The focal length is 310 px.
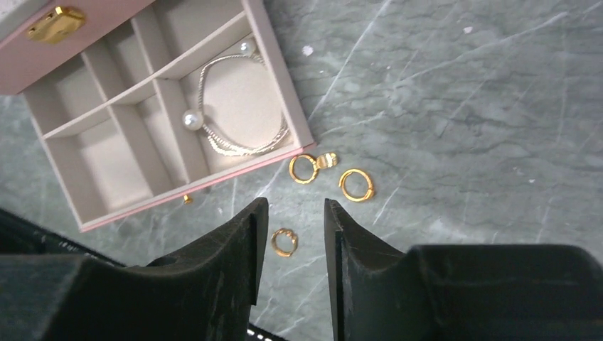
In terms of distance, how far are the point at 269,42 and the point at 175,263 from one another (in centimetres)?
15.6

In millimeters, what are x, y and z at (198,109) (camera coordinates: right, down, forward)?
(-82, -45, 233)

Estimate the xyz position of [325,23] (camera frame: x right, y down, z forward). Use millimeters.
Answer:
(12, -95, 202)

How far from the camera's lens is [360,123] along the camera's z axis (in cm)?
20.4

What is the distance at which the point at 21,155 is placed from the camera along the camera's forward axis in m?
0.321

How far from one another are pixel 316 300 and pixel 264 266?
48mm

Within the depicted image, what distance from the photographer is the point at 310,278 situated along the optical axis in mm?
234

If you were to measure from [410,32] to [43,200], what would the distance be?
0.385m

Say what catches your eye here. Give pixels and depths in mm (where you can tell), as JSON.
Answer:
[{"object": "pearl bracelet", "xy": [238, 116]}, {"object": "worktop", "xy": [462, 107], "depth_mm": 184}, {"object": "drawer", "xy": [280, 77], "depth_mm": 191}]

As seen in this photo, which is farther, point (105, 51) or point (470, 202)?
point (105, 51)

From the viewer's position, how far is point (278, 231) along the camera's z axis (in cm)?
23.5

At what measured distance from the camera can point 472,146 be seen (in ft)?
0.608

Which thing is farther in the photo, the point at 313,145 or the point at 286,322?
the point at 286,322

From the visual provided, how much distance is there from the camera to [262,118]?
0.219 m

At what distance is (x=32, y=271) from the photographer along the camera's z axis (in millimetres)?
34

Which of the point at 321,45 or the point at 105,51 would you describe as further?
the point at 105,51

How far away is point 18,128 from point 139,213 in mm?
170

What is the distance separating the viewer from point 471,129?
7.25 inches
